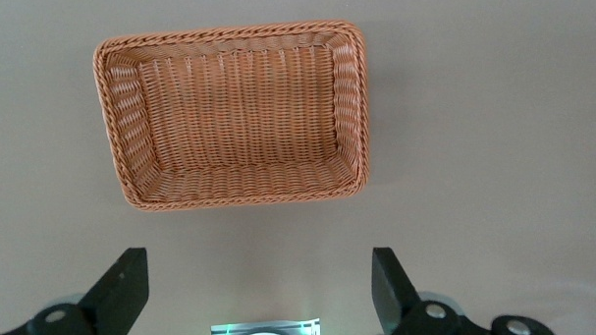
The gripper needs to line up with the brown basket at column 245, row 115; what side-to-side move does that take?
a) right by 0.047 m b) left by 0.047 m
b
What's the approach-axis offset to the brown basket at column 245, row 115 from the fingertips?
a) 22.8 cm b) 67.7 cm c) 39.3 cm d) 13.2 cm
c
